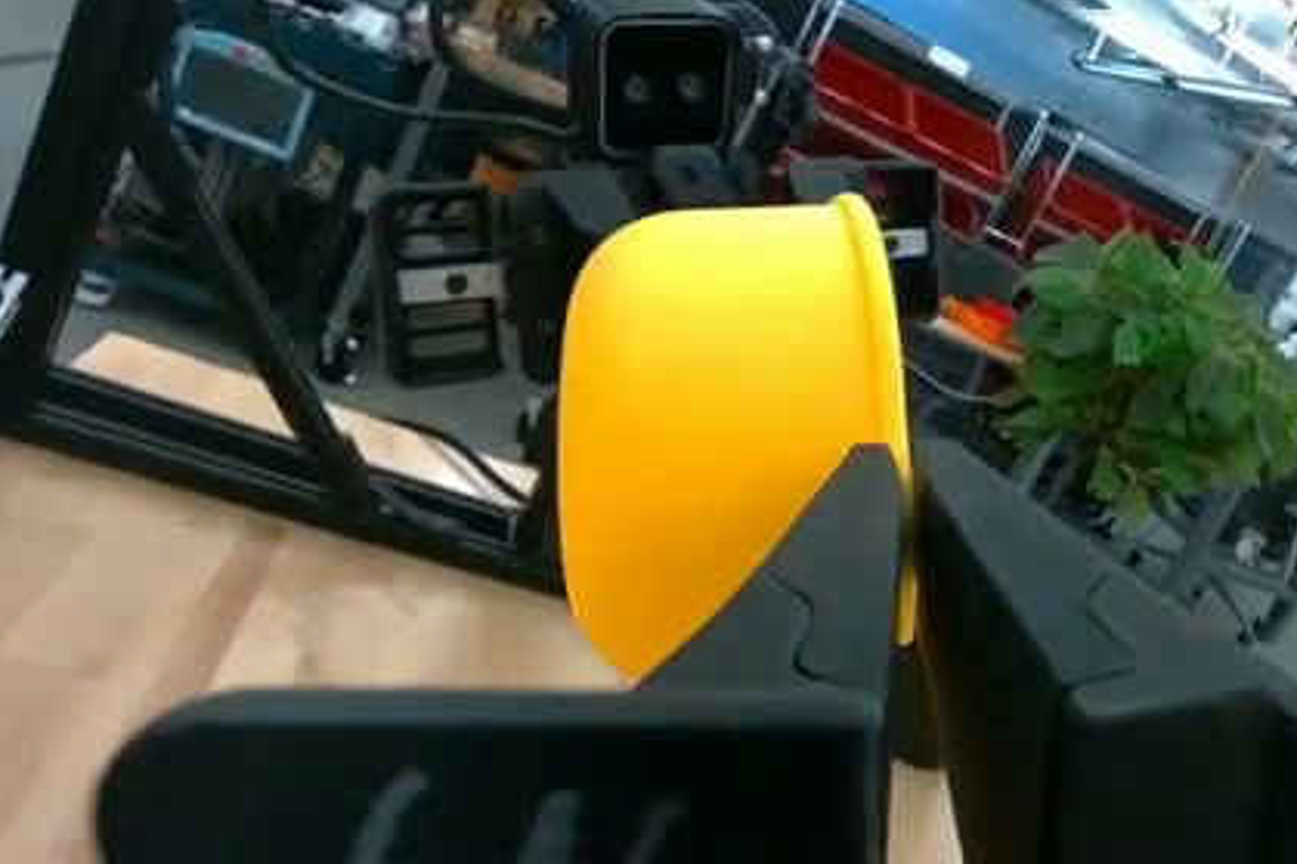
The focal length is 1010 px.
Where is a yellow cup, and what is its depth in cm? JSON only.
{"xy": [732, 339], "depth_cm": 11.5}
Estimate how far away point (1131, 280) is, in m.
0.636
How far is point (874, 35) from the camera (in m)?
4.777
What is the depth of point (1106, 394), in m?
0.627
